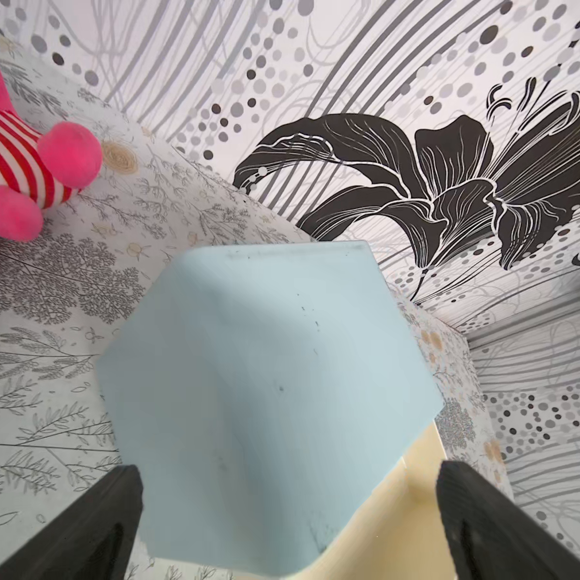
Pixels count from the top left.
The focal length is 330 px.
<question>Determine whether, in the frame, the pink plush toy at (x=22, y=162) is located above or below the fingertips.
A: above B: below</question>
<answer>A</answer>
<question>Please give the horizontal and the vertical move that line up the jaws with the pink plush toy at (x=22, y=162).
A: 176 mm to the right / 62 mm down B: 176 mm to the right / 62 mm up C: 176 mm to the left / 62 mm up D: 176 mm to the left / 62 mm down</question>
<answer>C</answer>
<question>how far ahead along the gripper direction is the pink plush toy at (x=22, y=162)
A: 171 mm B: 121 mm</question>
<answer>A</answer>
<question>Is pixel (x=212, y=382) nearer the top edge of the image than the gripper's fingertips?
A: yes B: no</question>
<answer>A</answer>
